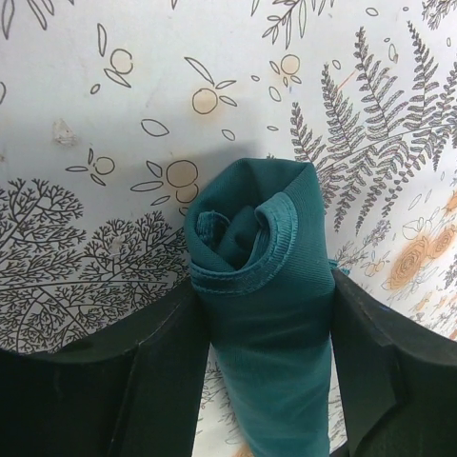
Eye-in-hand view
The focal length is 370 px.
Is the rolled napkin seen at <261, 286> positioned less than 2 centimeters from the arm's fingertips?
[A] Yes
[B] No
B

